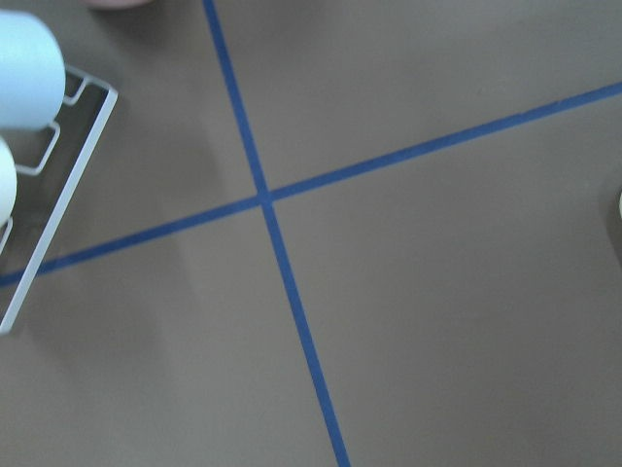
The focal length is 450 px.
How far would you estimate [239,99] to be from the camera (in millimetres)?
411

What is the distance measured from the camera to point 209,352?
0.399 meters

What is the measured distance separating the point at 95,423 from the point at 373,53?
414 millimetres

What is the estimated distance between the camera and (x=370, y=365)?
39.6cm

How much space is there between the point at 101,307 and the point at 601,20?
1.690ft

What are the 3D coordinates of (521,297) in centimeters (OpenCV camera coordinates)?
(18.4, 5.4, 39.7)

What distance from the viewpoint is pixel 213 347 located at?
1.311ft

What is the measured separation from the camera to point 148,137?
41.1 centimetres

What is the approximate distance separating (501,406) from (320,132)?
0.945 ft

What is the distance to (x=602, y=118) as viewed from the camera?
0.401m

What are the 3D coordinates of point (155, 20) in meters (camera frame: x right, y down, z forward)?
(-0.143, -0.198, 0.416)

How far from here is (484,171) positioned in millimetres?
404

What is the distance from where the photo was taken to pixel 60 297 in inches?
15.90

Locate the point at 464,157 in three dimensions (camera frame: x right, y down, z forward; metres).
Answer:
(0.137, -0.071, 0.405)

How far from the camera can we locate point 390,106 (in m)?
0.408

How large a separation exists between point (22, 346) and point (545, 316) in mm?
464

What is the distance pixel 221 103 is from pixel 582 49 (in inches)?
12.95

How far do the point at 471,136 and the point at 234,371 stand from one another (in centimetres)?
29.7
